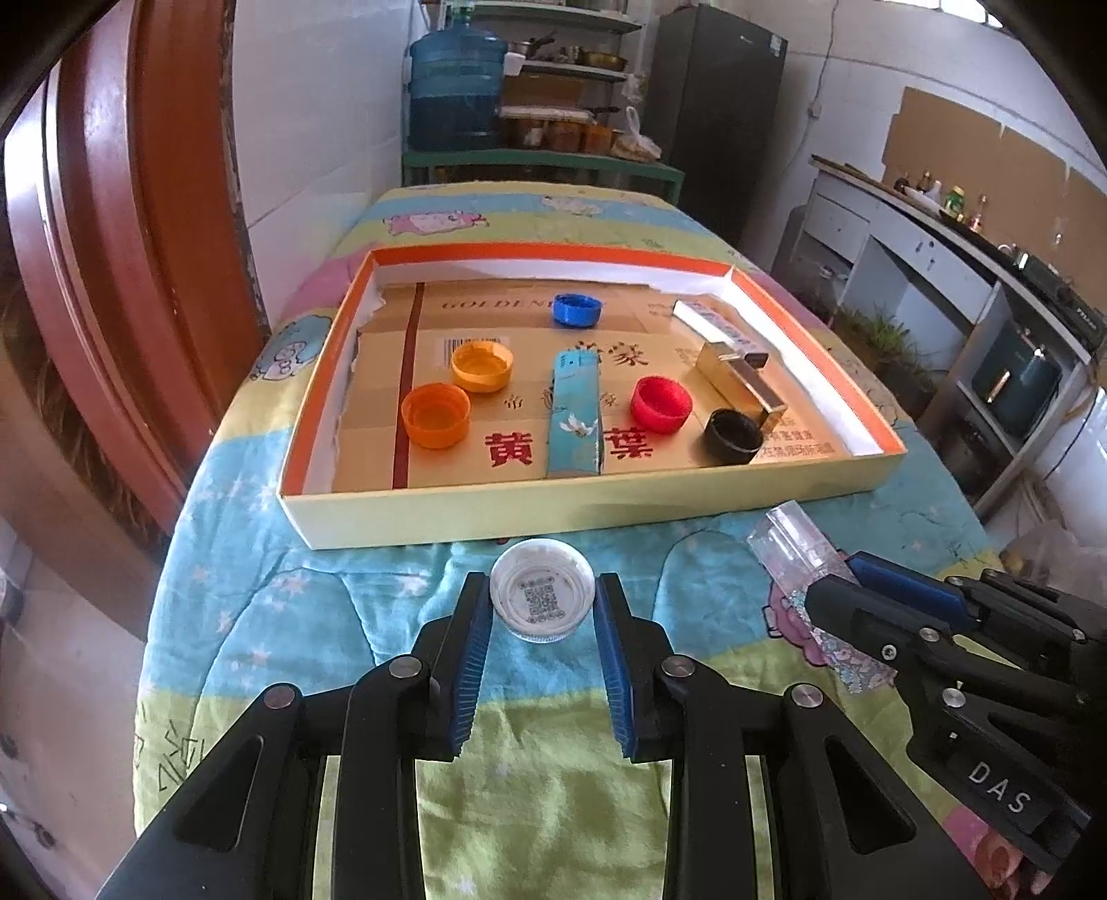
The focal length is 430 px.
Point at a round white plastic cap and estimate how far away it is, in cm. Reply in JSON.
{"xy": [542, 590], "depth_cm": 12.1}
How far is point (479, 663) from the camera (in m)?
0.094
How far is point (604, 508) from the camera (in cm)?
15.3
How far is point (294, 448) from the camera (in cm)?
13.6
